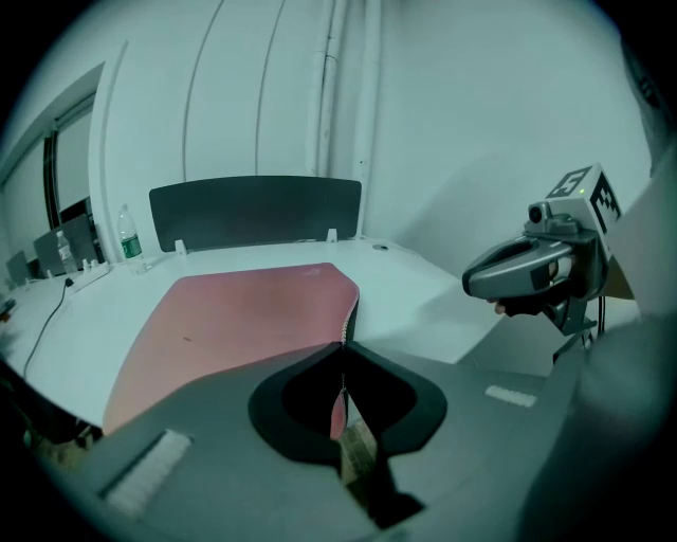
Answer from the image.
(1) For the dark partition at (254, 212) and the point at (361, 206), which is farther from the camera?
A. the dark partition at (254, 212) B. the point at (361, 206)
Solution: B
(2) What's the depth to the point at (397, 166)?
A. 65.7 cm B. 96.2 cm
Solution: A
(3) Is the point at (435, 216) less than 77 cm away from where the picture was taken?
A. Yes B. No
Solution: A
(4) Compute the depth of the mat at (233, 318) in camera coordinates.
A. 24.8 cm B. 11.8 cm
Solution: A
(5) need distance the mat at (233, 318) to the dark partition at (254, 212)
A. 67.6 cm B. 39.5 cm C. 197.8 cm D. 115.6 cm
Solution: B
